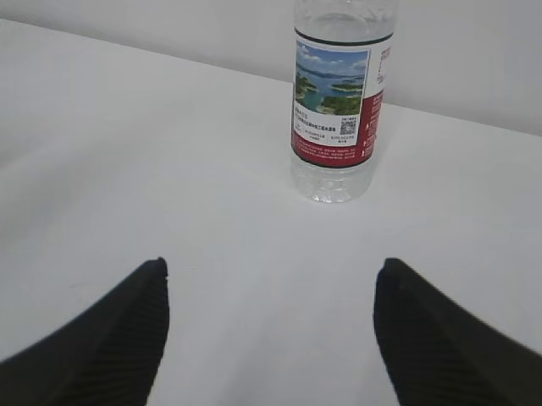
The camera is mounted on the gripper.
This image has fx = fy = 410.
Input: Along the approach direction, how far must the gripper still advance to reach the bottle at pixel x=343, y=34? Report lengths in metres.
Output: 0.157
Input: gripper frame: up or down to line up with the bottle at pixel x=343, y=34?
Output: up
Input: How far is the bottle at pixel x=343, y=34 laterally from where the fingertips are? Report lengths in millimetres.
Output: 47 right
